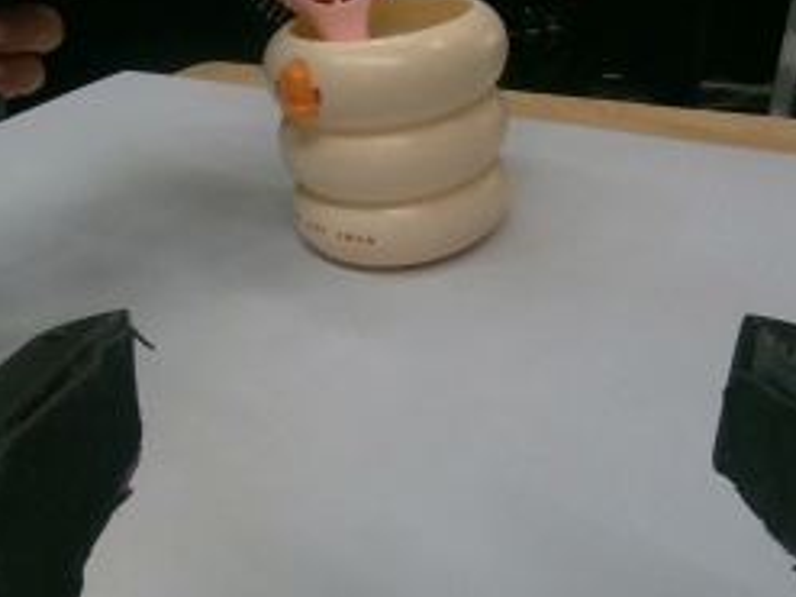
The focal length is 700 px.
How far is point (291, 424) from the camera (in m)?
0.242
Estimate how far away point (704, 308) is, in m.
0.261
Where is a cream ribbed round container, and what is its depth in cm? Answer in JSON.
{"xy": [388, 98], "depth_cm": 26.3}
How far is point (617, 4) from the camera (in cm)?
179.3
